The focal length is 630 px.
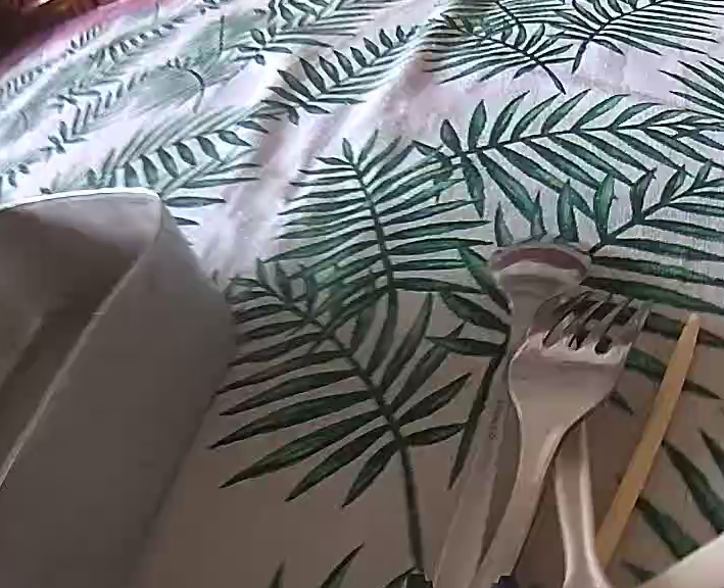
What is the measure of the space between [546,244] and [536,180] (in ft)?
0.134

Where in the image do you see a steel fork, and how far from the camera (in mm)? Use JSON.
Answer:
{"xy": [547, 388], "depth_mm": 144}

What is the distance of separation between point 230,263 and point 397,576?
13.5 cm

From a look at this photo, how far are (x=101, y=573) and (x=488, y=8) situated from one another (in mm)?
342

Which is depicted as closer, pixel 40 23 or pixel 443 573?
pixel 443 573

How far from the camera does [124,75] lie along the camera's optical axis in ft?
1.483

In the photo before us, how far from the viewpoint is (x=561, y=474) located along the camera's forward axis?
0.430 ft

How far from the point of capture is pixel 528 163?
8.81 inches

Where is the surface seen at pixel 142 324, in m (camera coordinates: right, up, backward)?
(-0.056, -0.006, -0.155)

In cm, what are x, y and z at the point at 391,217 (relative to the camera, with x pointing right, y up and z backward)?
(1.0, 2.7, -22.1)

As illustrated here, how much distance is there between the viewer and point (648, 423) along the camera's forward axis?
0.460 ft

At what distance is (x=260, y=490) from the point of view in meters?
0.159

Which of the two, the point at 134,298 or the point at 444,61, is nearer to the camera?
the point at 134,298

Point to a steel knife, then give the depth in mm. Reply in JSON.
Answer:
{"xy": [476, 531], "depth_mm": 134}

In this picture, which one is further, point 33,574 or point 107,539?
point 107,539

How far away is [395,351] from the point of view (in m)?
0.179

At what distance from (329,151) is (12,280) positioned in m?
0.138

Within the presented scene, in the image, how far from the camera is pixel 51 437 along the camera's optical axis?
0.130 m

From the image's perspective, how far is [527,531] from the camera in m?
0.126
